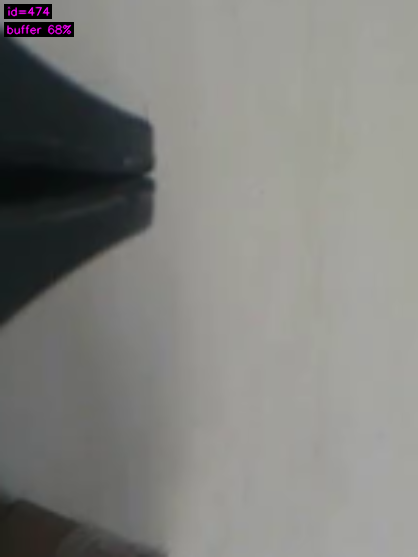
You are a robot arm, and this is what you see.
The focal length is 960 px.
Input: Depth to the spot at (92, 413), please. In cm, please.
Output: 37.3 cm, roughly.
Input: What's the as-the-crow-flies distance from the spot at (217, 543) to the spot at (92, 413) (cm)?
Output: I'd say 10.8 cm.
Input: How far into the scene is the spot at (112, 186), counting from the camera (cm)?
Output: The camera is 10.4 cm from the spot at (112, 186).
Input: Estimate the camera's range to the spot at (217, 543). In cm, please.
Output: 44.3 cm, roughly.
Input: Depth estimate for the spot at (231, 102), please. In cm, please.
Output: The camera is 39.8 cm from the spot at (231, 102).
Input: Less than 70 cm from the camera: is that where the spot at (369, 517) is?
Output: yep
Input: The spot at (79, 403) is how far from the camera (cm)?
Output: Roughly 36.8 cm.
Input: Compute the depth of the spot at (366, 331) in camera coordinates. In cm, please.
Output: 50.7 cm.
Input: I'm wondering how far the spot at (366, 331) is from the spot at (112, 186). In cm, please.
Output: Around 41.5 cm.
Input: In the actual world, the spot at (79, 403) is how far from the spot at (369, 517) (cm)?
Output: I'd say 23.8 cm.
